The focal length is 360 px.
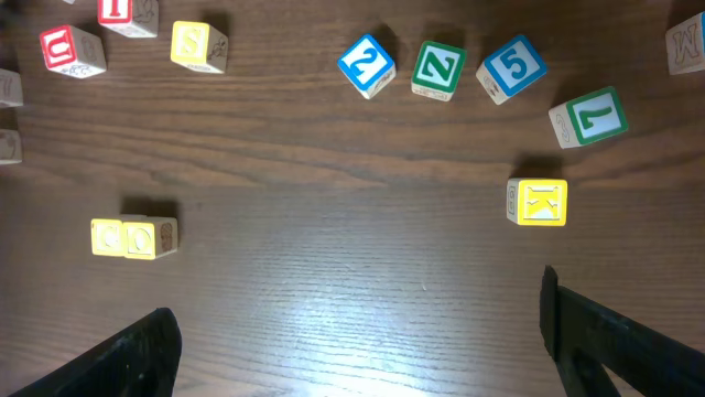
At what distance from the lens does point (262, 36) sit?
0.289 meters

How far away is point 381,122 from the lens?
10.93 inches

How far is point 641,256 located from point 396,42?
23.7 centimetres

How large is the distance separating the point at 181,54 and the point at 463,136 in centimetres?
22.2

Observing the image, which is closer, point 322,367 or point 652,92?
point 652,92

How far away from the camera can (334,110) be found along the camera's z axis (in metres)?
0.283

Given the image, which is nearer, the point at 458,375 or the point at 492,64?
the point at 492,64

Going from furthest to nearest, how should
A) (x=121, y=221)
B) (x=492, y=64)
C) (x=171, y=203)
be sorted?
(x=171, y=203) → (x=121, y=221) → (x=492, y=64)

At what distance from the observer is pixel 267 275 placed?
30.4 centimetres

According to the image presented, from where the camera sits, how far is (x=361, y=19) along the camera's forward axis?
0.900 feet

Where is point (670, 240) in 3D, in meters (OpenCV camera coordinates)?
(0.227, 0.031, 0.250)

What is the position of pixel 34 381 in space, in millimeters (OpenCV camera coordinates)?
(-316, 185, 356)

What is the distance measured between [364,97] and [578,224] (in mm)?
185

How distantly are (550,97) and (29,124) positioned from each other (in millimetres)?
454

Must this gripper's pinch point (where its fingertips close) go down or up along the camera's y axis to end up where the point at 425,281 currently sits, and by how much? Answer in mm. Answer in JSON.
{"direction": "down", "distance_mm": 32}

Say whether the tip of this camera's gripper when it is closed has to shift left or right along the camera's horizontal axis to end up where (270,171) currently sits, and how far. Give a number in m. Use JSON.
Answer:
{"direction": "left", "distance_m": 0.065}

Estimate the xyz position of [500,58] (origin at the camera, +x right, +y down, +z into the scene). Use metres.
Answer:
(0.099, -0.090, 0.231)

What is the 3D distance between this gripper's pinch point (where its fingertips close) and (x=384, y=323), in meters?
0.208

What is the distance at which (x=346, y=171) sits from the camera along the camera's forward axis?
0.285m

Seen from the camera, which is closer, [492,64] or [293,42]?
[492,64]

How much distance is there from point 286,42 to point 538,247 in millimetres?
251

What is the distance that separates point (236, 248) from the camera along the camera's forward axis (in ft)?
1.007

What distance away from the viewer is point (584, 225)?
0.259m

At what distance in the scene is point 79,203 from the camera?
0.331 meters

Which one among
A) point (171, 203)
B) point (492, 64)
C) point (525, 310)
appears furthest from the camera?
point (171, 203)

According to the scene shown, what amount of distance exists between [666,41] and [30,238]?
1.821 ft

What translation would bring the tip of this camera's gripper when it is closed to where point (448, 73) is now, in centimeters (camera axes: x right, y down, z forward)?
(6.7, -11.7, 14.3)
